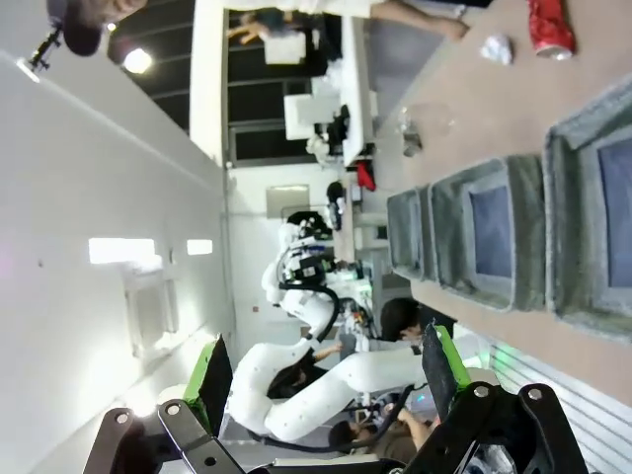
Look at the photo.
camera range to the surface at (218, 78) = 569cm.
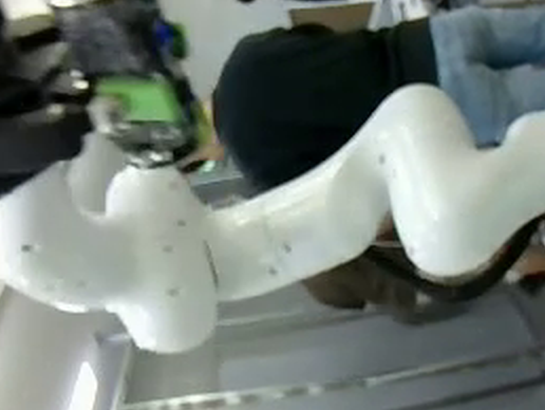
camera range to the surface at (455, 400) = 368cm.
